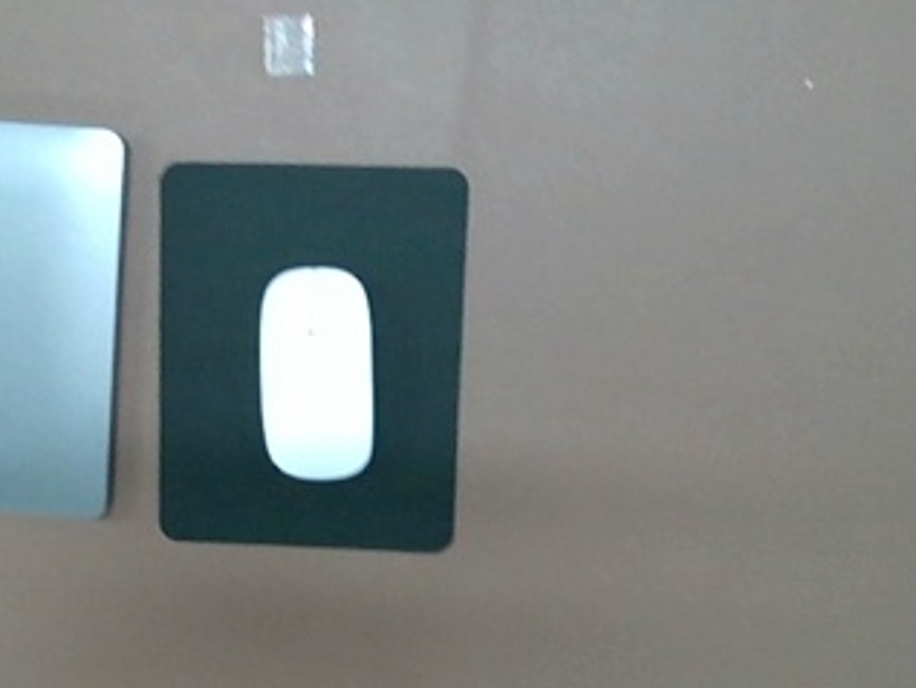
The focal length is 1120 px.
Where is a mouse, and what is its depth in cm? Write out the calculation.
Location: (316, 307)
Edges: (317, 267), (317, 481)
Size in pixels = 481 − 267 = 214 px
True size ≈ 11.5 cm
Distance = focal length × true size / size in pixels = 1120 × 11.5 / 214 = 60.2 cm
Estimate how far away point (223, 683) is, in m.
0.64
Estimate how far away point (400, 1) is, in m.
0.57
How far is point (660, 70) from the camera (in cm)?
56.8
